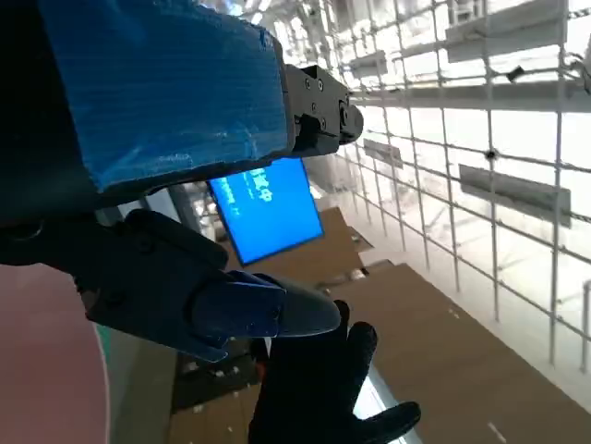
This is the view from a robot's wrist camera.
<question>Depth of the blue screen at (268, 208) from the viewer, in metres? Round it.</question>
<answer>1.3 m.</answer>
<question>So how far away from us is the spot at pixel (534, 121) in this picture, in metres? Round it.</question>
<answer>2.5 m.</answer>
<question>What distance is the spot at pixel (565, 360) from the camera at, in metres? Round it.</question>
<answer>2.6 m.</answer>
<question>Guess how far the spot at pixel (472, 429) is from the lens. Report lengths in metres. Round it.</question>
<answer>1.8 m.</answer>
